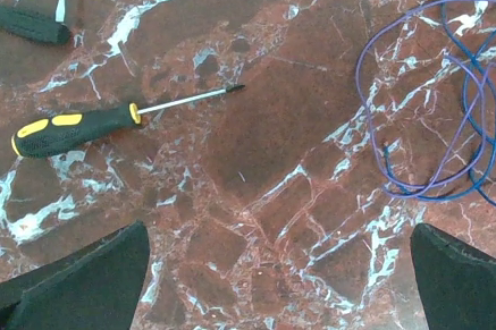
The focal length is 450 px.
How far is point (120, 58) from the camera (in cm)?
31.4
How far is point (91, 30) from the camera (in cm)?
31.8
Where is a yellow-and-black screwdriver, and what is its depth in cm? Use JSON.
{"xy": [50, 136], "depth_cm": 28.9}
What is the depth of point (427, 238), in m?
0.136
